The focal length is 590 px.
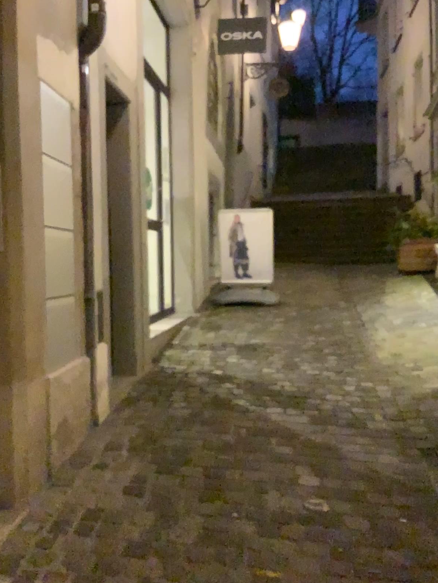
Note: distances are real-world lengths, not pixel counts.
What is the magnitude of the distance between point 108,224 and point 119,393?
107 cm

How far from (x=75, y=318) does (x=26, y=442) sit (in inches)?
29.6

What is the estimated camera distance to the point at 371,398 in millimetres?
3702

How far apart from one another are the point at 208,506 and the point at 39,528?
0.64m

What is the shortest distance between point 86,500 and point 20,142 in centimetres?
146

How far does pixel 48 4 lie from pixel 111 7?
816 mm

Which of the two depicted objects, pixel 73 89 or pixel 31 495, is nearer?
pixel 31 495

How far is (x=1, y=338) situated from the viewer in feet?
7.58

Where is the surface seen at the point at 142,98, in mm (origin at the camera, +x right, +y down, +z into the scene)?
(-608, -1534, 4654)

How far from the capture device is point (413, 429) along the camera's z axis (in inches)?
126

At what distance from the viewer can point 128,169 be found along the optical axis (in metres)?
4.21

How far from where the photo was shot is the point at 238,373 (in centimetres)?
421

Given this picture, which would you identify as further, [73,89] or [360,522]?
[73,89]

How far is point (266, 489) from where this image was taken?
2.54 meters

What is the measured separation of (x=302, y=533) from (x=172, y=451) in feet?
2.88

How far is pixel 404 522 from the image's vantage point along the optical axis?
7.59 feet

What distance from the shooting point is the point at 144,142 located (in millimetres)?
4704

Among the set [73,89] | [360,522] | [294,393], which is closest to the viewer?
[360,522]

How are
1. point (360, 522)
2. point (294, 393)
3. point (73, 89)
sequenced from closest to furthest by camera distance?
point (360, 522), point (73, 89), point (294, 393)

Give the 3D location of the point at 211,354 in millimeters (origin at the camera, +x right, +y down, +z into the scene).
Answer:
(-61, 499, 4710)

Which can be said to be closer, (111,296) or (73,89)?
(73,89)

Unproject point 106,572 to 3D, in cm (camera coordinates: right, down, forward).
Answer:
(-37, 92, 197)

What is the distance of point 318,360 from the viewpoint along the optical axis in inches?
180
